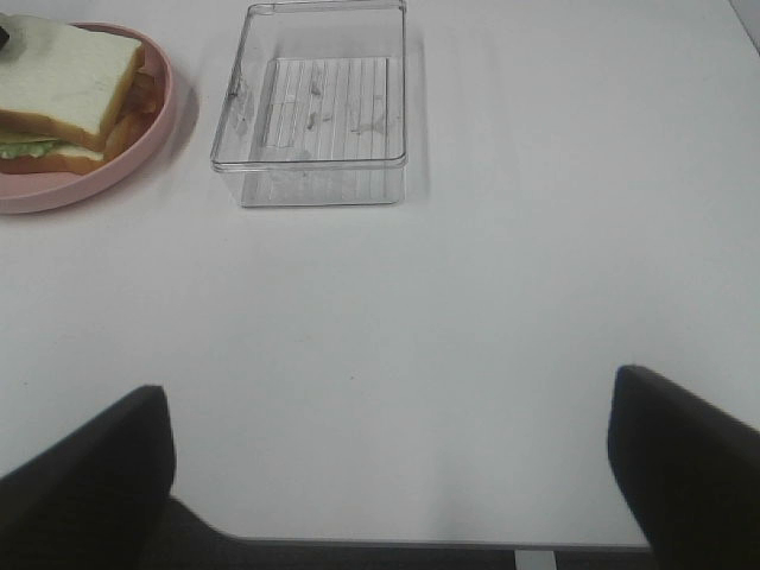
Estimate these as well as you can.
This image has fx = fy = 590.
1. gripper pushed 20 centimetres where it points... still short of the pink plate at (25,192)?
yes
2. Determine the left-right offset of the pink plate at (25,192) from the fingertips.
256 millimetres to the left
